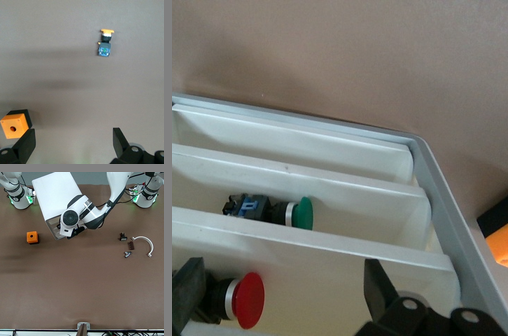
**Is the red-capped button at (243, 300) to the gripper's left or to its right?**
left

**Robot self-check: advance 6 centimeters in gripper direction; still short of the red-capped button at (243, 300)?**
no

